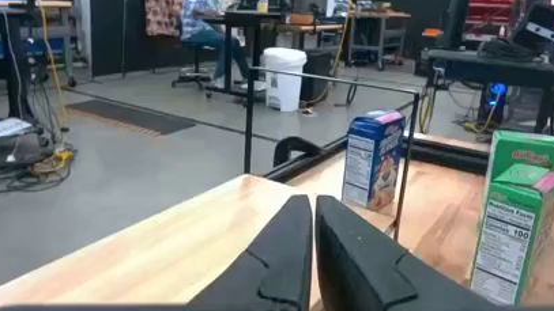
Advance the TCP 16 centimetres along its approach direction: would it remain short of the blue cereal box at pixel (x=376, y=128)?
yes
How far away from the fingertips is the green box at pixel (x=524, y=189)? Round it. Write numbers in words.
thirty-one centimetres
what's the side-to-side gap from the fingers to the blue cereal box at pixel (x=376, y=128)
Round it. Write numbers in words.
right by eleven centimetres
